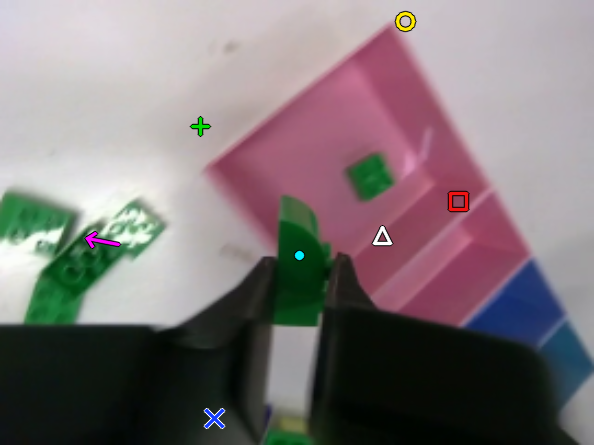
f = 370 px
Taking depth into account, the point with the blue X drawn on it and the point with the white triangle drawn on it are 280 mm apart.
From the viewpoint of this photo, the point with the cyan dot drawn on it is 139 mm away.
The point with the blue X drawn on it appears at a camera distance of 71 mm.
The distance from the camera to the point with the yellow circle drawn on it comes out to 335 mm.
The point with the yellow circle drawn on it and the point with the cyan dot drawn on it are 298 mm apart.
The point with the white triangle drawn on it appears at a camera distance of 333 mm.
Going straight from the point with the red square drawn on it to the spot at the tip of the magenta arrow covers 294 mm.
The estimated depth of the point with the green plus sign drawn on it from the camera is 292 mm.
